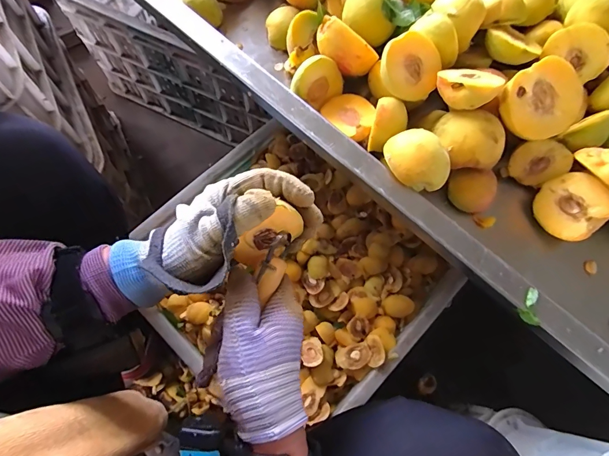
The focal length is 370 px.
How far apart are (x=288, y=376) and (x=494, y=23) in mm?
407

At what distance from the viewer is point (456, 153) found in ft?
1.184

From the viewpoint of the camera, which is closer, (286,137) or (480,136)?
(480,136)

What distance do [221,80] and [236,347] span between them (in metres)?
0.563

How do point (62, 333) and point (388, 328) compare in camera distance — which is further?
point (388, 328)

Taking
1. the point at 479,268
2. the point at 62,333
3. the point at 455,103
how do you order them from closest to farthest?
the point at 62,333 → the point at 479,268 → the point at 455,103

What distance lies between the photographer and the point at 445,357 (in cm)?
75.3

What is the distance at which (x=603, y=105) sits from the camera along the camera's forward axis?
396mm

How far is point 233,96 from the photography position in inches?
27.69

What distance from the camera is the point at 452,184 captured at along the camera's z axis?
385 millimetres

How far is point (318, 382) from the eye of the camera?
452mm

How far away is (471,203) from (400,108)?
122mm

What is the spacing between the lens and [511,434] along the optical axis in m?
0.429

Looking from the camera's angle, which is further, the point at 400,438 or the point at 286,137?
the point at 286,137

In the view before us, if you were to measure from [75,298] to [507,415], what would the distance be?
1.565ft

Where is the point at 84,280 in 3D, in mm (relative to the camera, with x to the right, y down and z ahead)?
(-169, 40, 286)

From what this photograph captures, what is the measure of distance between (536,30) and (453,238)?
0.949ft

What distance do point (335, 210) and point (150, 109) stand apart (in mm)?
574

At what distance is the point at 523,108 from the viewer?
0.355 m

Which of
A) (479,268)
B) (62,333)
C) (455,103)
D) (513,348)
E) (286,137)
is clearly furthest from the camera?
(513,348)

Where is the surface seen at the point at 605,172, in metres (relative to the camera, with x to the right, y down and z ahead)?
(0.279, -0.051, 0.345)

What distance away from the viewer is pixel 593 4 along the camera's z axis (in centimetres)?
37.7

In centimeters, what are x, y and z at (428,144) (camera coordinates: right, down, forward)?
(11.2, -7.6, 33.7)
